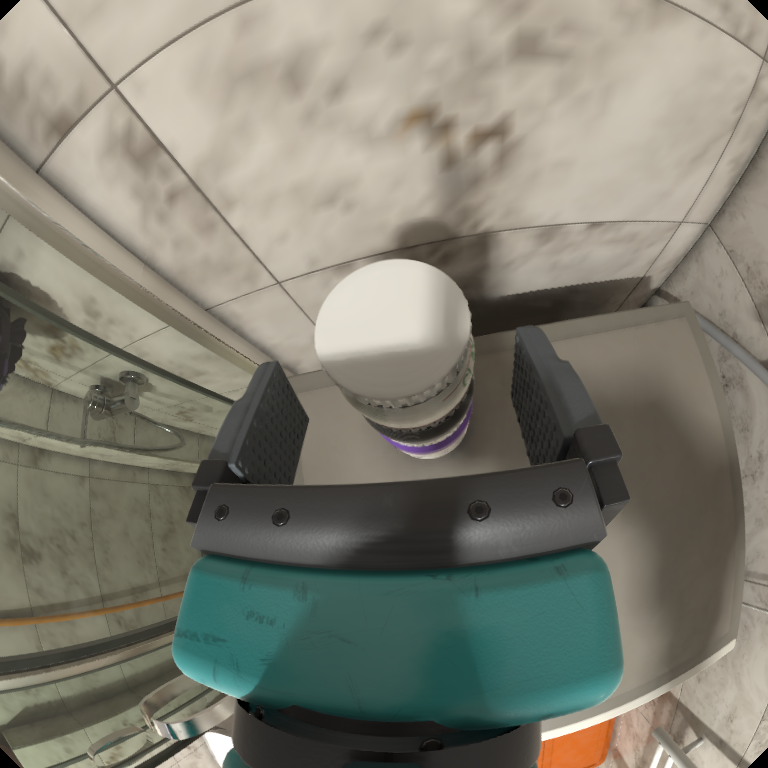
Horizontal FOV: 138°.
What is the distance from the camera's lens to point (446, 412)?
0.506 ft

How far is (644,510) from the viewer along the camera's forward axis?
0.815 feet

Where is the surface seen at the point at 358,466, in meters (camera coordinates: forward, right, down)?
(0.333, -0.027, 0.088)

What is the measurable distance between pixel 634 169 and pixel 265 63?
1.221 feet

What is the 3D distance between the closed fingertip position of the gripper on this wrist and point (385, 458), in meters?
0.214

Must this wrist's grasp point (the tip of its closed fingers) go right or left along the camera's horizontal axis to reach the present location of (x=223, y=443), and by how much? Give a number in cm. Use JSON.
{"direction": "left", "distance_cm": 6.0}

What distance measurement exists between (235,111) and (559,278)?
18.74 inches

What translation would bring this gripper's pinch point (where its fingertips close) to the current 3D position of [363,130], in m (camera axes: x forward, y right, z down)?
(0.068, -0.023, -0.201)

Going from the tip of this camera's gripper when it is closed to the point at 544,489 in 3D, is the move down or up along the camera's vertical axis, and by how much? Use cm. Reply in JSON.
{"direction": "down", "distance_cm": 2.4}

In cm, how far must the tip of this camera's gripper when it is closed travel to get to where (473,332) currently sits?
49.3

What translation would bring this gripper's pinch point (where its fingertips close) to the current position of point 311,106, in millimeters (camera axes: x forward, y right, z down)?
(39, -61, -205)

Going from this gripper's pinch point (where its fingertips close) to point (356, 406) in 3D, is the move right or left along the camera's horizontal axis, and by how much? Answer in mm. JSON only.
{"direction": "left", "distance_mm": 20}

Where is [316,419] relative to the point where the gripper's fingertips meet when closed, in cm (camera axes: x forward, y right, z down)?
(22.7, -8.4, 4.3)

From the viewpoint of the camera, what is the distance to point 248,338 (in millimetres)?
488

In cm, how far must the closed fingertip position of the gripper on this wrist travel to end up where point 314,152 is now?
21.7

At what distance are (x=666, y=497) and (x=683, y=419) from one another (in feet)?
0.317

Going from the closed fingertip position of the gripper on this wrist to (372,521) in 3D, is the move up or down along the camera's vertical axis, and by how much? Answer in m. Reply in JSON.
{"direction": "down", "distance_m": 0.030}

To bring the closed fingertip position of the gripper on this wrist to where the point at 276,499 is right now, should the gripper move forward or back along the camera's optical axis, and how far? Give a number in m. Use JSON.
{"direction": "back", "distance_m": 0.062}

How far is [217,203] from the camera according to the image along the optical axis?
9.37 inches

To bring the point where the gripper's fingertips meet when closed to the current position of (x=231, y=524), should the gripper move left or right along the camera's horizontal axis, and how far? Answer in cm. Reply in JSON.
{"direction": "left", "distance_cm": 4.3}
